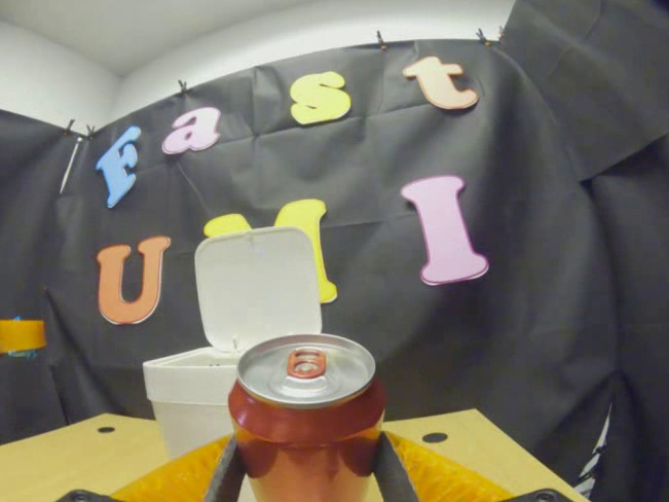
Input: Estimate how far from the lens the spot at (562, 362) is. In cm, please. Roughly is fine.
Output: 64 cm
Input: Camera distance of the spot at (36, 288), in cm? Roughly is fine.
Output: 84 cm
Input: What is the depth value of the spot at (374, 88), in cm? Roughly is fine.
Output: 95 cm
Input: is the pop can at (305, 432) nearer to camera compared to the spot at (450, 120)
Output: yep
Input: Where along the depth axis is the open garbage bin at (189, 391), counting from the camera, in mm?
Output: 277 mm
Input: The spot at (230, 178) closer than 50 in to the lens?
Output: yep
